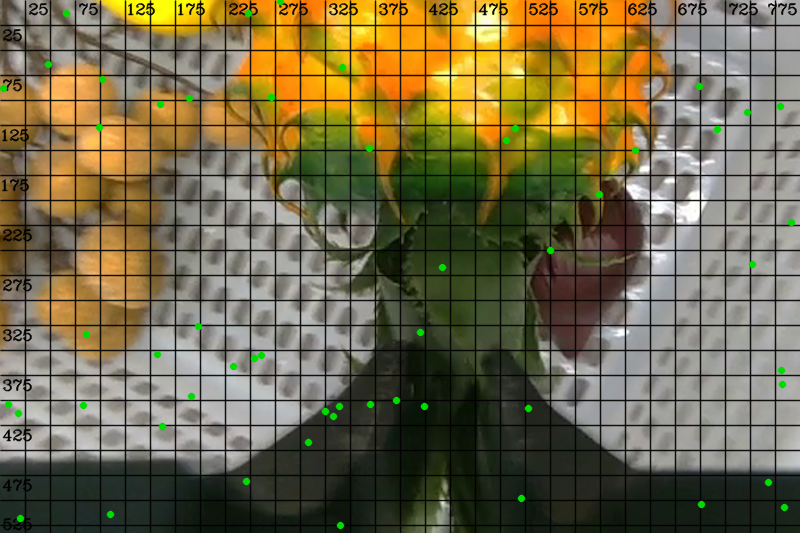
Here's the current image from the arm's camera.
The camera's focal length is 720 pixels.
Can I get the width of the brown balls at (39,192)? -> 22 millimeters
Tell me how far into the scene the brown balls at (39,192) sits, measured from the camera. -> 217 millimeters
